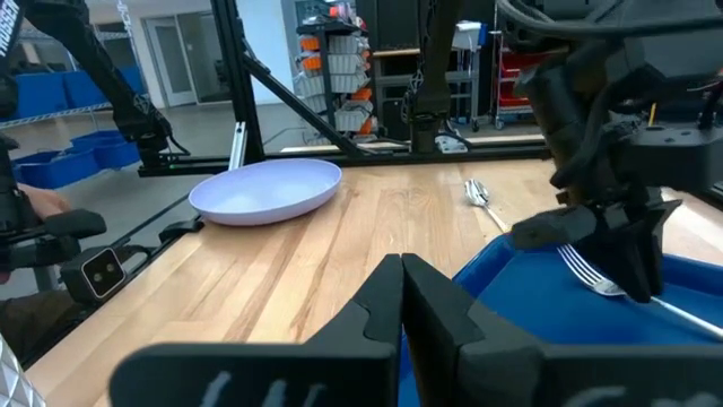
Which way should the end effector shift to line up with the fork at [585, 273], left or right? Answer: The answer is right.
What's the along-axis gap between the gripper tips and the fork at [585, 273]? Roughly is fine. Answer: Still 0.20 meters.
